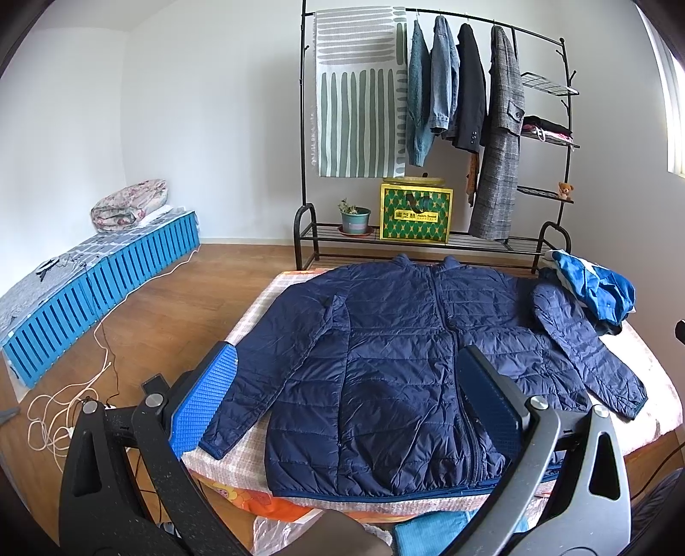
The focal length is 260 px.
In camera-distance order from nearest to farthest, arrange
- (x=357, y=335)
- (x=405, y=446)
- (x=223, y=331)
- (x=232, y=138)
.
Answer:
(x=405, y=446), (x=357, y=335), (x=223, y=331), (x=232, y=138)

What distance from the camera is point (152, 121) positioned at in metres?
1.568

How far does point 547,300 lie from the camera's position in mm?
491

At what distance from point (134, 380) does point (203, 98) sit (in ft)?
6.190

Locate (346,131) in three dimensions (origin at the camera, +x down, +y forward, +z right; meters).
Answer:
(-0.639, 1.099, 0.015)

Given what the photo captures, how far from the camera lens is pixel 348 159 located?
1.157m

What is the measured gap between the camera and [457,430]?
0.276m

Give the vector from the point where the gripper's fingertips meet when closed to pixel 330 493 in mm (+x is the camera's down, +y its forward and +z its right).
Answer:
(238, 103, -16)

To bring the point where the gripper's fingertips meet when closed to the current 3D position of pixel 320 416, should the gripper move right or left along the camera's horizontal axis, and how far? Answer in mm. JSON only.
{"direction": "left", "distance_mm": 34}

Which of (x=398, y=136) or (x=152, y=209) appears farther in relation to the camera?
(x=152, y=209)

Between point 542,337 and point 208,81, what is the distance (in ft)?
7.552

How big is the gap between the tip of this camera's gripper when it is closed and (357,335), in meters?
0.373

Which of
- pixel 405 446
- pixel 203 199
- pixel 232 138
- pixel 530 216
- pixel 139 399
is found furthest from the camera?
pixel 203 199

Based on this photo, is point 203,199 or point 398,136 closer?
point 398,136

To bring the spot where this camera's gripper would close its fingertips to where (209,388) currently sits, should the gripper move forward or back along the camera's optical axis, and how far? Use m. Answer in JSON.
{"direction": "back", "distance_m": 0.045}

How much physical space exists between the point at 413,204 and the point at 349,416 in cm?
98.0

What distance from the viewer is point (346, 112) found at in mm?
1060

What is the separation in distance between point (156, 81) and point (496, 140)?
2583 mm

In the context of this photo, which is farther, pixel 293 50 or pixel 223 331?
pixel 293 50

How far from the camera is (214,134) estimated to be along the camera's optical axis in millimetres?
1580

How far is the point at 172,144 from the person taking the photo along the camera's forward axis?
1.648 m

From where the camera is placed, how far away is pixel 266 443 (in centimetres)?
29.7

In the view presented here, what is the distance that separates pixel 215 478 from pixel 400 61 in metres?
1.482

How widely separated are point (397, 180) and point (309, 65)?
769mm

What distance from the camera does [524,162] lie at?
126.8cm

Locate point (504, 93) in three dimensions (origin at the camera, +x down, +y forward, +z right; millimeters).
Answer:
(-672, 695, 612)

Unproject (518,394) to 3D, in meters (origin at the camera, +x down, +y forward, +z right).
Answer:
(0.043, 0.068, 0.060)
